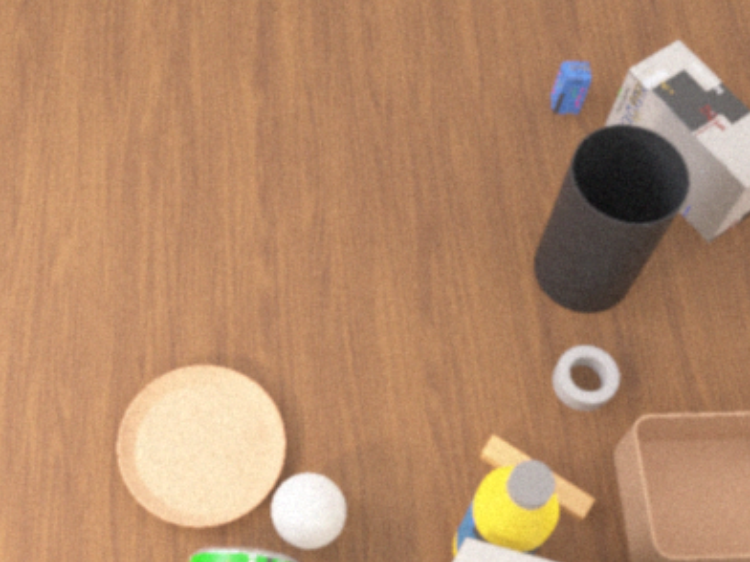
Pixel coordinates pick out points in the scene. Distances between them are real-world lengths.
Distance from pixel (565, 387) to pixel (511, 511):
211 mm
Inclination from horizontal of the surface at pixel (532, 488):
0°
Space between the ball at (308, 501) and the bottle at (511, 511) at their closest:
88 mm
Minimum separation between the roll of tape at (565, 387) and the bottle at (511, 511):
112 mm
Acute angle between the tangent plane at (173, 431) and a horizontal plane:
0°
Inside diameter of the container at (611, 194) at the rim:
88 mm
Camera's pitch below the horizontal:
64°
